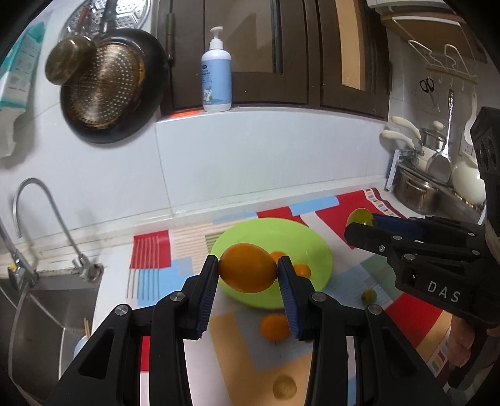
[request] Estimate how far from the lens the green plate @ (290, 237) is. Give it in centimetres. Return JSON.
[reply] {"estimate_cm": 38.2}
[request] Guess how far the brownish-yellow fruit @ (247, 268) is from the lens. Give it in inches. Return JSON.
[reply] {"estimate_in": 4.2}
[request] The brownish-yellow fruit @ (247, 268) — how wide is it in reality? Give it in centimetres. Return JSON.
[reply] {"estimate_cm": 3.6}
